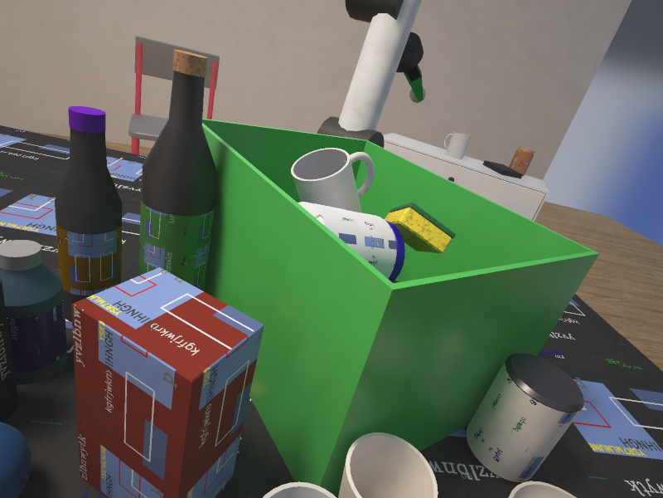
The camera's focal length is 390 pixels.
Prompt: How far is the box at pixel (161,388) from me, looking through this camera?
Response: ~218 millimeters.

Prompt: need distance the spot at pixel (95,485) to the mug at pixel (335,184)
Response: ~345 millimeters.

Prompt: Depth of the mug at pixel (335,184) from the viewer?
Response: ~444 millimeters.

